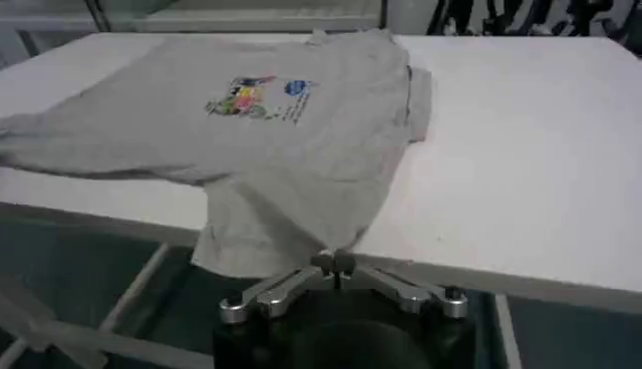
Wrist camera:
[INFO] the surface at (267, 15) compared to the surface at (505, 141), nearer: surface at (505, 141)
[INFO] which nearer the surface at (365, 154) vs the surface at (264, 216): surface at (264, 216)
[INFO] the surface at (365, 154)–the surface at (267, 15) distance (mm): 988
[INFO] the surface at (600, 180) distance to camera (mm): 338
